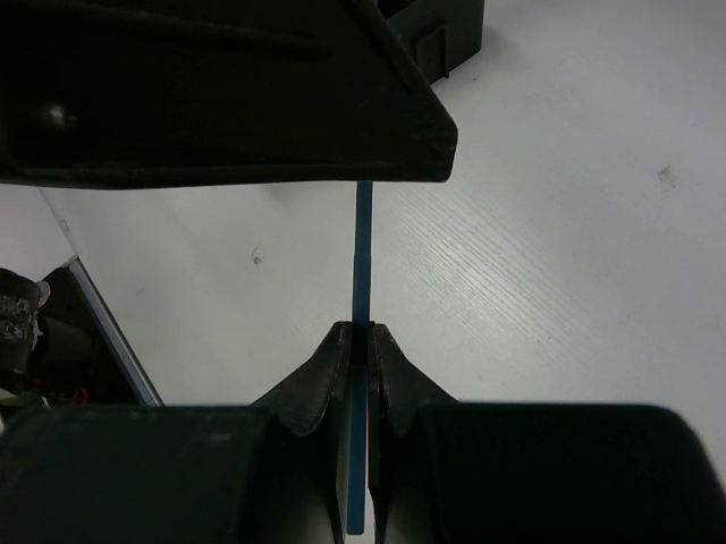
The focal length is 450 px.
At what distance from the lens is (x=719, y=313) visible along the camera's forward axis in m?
0.316

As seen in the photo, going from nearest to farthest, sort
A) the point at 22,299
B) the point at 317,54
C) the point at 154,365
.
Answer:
the point at 317,54, the point at 22,299, the point at 154,365

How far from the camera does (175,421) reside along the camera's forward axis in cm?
3.3

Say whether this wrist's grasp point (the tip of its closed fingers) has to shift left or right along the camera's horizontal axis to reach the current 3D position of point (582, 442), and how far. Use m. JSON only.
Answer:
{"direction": "right", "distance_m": 0.016}

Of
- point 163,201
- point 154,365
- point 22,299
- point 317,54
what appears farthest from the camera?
point 163,201

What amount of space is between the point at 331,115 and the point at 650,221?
1.167ft

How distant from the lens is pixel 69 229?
468mm

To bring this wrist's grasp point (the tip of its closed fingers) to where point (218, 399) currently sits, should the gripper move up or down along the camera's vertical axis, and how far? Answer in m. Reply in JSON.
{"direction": "down", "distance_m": 0.086}

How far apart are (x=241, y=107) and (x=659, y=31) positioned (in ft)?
1.611

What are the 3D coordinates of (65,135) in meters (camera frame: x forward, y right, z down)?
(0.068, -0.045, -0.021)

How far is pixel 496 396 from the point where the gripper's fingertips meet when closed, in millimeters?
215

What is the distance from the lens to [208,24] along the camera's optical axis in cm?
7.2

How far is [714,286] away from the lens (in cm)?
32.3

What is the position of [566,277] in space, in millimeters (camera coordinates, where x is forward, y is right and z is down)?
(347, 162, 5)

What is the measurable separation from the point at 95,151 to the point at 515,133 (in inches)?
15.52

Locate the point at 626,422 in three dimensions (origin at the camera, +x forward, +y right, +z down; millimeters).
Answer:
(32, 20, 11)

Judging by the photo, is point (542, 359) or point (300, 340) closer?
point (542, 359)

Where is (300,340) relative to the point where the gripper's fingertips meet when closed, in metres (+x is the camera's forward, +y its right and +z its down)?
(0.222, -0.049, 0.038)

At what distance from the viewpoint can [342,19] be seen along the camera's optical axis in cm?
7.9

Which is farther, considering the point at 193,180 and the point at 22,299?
the point at 22,299

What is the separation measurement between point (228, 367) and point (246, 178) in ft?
1.051

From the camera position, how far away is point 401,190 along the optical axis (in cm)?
40.5

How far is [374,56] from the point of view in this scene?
8.2 centimetres

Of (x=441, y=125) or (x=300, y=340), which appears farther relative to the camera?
(x=300, y=340)

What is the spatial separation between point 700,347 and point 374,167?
33.1 cm

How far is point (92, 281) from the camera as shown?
0.437 m

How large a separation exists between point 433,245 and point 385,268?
45mm
